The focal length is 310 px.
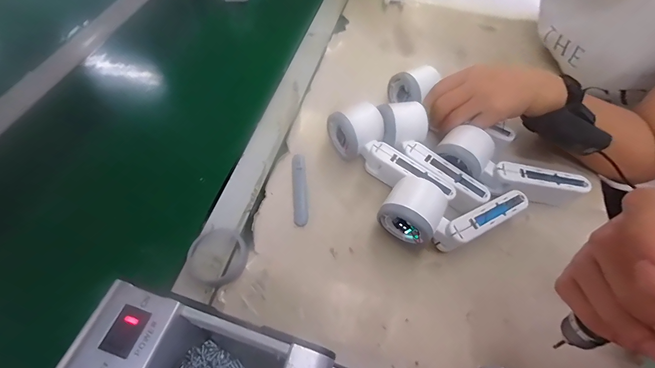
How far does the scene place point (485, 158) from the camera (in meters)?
0.36

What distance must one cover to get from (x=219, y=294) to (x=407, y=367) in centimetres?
18.4

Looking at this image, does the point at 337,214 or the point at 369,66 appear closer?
the point at 337,214

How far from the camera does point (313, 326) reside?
0.29 metres

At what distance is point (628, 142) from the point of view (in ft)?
1.25

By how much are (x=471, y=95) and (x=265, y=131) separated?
248mm

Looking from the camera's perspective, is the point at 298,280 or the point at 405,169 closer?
the point at 298,280

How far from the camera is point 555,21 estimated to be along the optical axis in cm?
48.8

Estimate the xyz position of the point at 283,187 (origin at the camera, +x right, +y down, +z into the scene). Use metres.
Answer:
(-0.051, 0.004, 0.364)

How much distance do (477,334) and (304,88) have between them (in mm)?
364

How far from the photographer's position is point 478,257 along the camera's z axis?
0.34 metres

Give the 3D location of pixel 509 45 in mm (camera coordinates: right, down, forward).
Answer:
(304, -233, 532)

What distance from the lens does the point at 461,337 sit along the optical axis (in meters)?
0.30

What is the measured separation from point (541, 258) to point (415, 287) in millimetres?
144

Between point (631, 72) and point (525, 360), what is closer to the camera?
point (525, 360)

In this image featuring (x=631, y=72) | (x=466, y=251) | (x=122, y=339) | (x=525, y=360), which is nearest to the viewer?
(x=122, y=339)

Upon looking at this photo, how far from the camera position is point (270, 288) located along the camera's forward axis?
30.8 centimetres

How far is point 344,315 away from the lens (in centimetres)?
30.2

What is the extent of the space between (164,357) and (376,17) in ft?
1.91

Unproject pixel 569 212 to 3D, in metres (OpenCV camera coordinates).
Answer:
(0.285, 0.034, 0.378)

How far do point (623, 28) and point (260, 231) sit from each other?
0.51 metres

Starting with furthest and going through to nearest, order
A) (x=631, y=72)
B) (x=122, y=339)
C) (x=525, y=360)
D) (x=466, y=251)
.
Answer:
(x=631, y=72)
(x=466, y=251)
(x=525, y=360)
(x=122, y=339)

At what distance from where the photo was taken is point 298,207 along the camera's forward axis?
0.35 m
